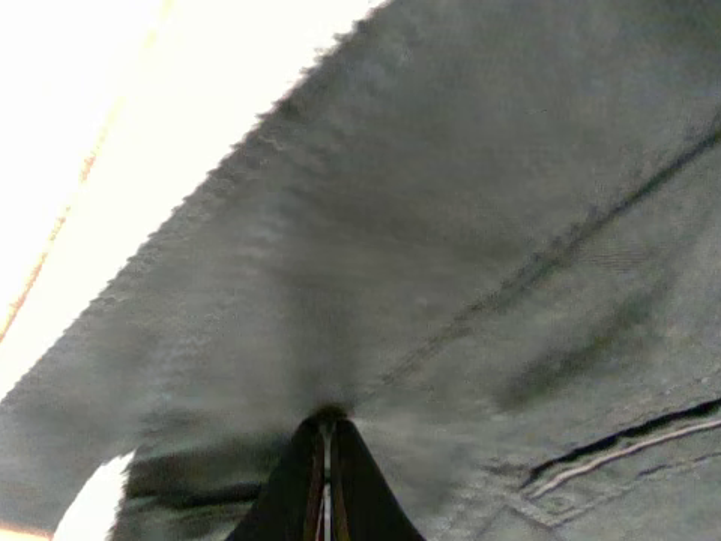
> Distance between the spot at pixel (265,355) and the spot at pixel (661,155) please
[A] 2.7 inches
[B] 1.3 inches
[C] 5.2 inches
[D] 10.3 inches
A
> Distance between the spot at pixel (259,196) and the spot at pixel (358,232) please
0.6 inches
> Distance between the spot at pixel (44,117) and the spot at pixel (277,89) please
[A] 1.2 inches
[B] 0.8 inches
A
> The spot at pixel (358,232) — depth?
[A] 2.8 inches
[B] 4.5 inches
A
